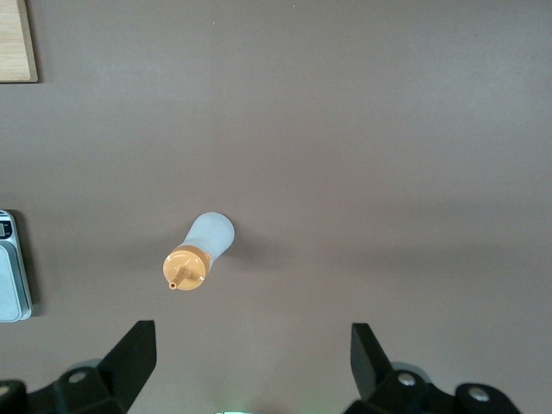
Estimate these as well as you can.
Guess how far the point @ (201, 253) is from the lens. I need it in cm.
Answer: Approximately 40.9 cm.
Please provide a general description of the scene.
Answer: A small bottle with a pale body and an orange nozzle cap rests on a plain, greyish surface. A pale blue object with a small dark panel and the corner of a light wooden piece are partly visible at the left edge. Two black gripper fingers extend into view from the bottom.
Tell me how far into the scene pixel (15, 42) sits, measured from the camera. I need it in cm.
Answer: Approximately 49.1 cm.
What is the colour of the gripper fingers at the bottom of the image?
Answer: The gripper fingers are black.
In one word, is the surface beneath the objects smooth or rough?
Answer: Smooth
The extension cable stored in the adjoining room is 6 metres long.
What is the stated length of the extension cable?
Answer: The extension cable is 6 metres long.
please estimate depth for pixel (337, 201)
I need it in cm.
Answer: Approximately 53.6 cm.
